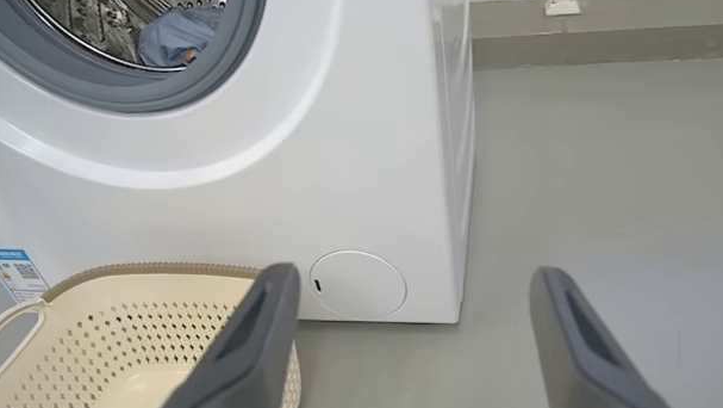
The estimated depth of the surface at (334, 195) from the camera is 561 mm.
In terms of distance to the camera, between the surface at (418, 44) and the surface at (600, 2) the larger belongs to the surface at (600, 2).
The surface at (524, 16) sits 1188 mm from the camera.
From where the picture was taken, the surface at (669, 18) is about 1106 mm away.
The distance from the surface at (334, 195) to the surface at (17, 90) is 328 mm.
The surface at (17, 90) sits 583 mm from the camera.
A straight line from the surface at (94, 122) to the surface at (418, 44) would be 338 mm long.
